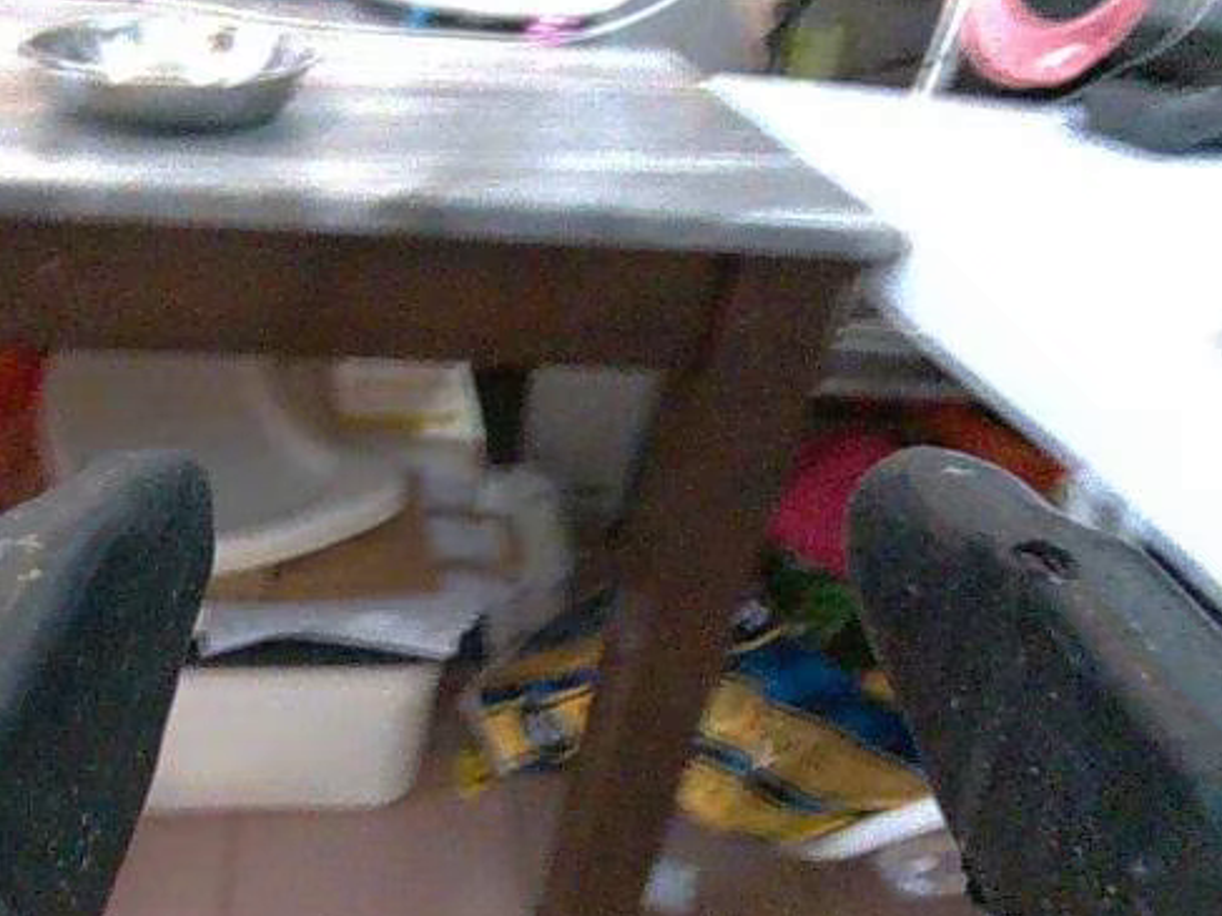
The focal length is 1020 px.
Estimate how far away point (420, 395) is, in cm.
103.2
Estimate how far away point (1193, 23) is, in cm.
77.3
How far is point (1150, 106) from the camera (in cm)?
64.8
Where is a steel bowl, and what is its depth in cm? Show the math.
Location: (244, 84)
Edge pixels: (41, 72), (302, 72)
Apparent span = 302 - 41 = 261 px
True span ≈ 11.5 cm
Depth = focal length · true span / apparent span = 1020 · 11.5 / 261 = 44.9 cm
